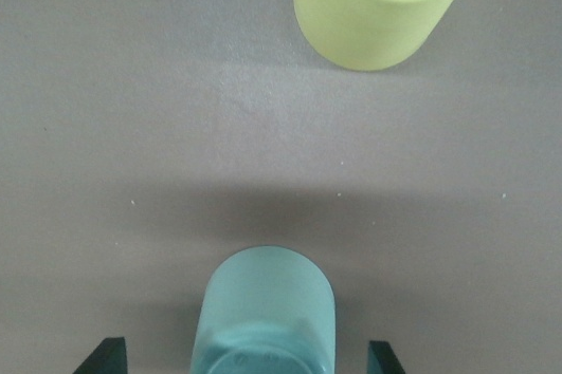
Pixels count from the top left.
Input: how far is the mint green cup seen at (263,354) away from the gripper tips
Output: 1.7 cm
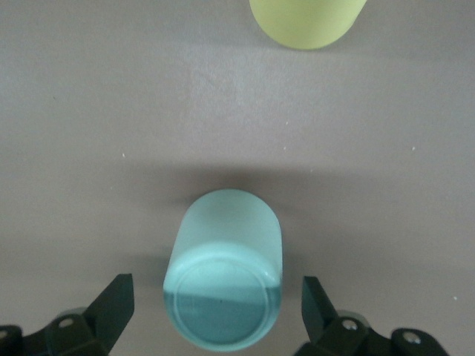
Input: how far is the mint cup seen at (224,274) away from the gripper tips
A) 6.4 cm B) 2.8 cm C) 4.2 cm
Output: C
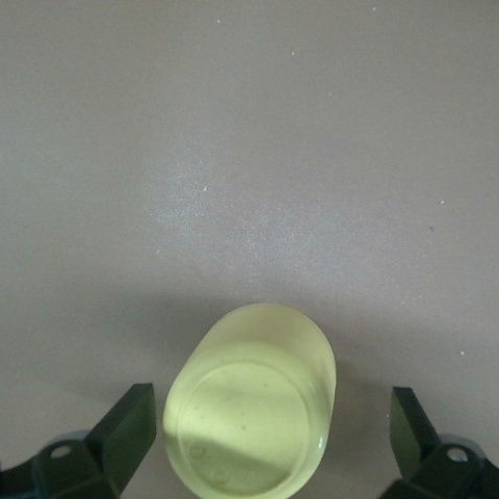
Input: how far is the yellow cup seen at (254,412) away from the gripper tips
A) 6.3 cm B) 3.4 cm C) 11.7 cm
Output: B
